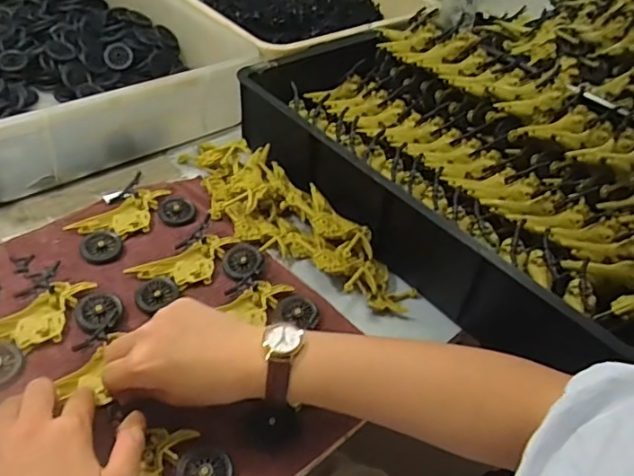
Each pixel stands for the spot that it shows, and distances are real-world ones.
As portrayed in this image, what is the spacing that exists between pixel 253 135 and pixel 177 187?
109 mm

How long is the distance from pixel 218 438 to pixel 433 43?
21.68 inches

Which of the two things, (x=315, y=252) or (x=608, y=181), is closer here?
(x=315, y=252)

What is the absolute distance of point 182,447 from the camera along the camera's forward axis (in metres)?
0.38

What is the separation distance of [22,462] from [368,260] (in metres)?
0.32

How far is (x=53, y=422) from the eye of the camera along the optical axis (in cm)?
32.2

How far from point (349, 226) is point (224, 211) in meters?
0.14

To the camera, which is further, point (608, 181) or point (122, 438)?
point (608, 181)

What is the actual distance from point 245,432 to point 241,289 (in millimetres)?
134

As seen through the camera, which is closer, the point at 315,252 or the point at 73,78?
the point at 315,252

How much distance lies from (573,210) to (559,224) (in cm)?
2.1

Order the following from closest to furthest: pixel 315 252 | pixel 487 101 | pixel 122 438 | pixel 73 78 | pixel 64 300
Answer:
pixel 122 438 < pixel 64 300 < pixel 315 252 < pixel 487 101 < pixel 73 78

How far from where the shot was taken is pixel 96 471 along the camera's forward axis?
1.028ft

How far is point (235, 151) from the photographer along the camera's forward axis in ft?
2.00

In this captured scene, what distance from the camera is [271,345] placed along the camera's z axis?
359 millimetres

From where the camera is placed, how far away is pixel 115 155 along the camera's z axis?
0.62 metres

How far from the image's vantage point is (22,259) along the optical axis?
1.621ft

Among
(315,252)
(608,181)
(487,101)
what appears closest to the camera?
(315,252)

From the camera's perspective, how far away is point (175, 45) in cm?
77.4

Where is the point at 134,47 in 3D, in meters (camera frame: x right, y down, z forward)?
(-0.248, -0.259, 0.738)

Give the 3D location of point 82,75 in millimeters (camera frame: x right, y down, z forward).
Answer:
(-307, -212, 711)

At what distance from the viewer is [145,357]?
0.35 metres

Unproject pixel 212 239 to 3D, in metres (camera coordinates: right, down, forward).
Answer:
(-0.102, 0.001, 0.529)
